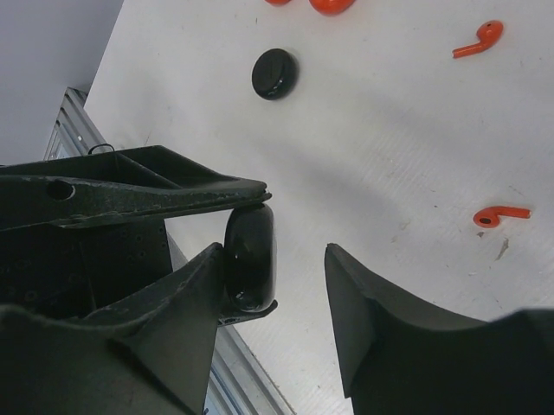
Which is closer to where the photo was taken from, the spot at pixel [331, 15] or the spot at pixel [216, 300]? Reply in plain English.
The nearer one is the spot at pixel [216, 300].
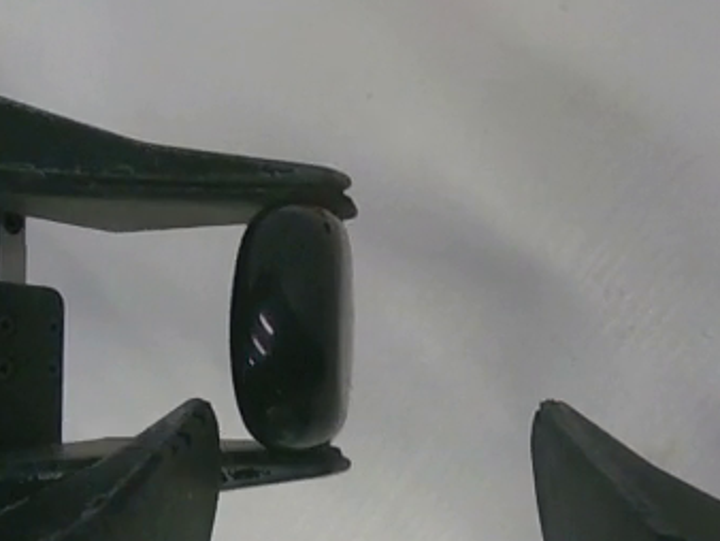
Which is closer to where the photo was taken from, the spot at pixel [337, 288] or the spot at pixel [691, 407]? Reply in plain English.
The nearer one is the spot at pixel [337, 288].
